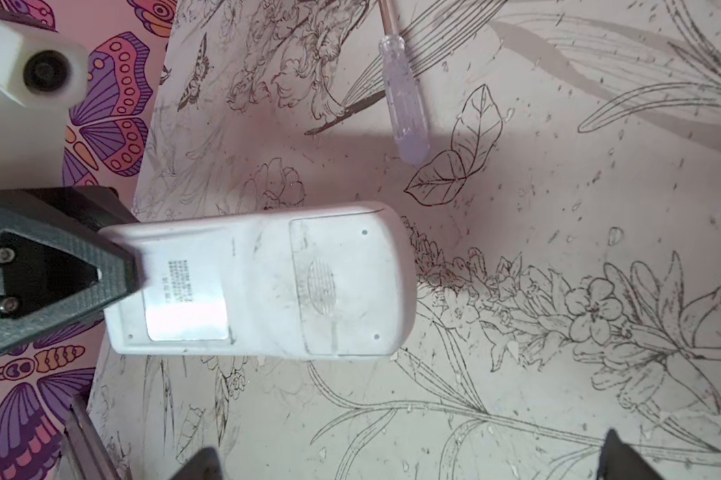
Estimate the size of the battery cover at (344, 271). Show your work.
Physical span ≈ 4.8 cm
Edge pixels: (338, 216), (354, 355)
Span in pixels = √((354 − 338)² + (355 − 216)²) = 140 px
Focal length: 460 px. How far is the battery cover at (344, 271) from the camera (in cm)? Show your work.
Depth = focal length × physical span / span in pixels = 460 × 4.8 / 140 = 15.8 cm
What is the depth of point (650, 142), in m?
0.165
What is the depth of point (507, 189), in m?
0.203
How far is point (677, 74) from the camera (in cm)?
16.3
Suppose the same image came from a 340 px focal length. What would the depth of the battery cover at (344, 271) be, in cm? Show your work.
Depth = focal length × physical span / span in pixels = 340 × 4.8 / 140 = 11.7 cm
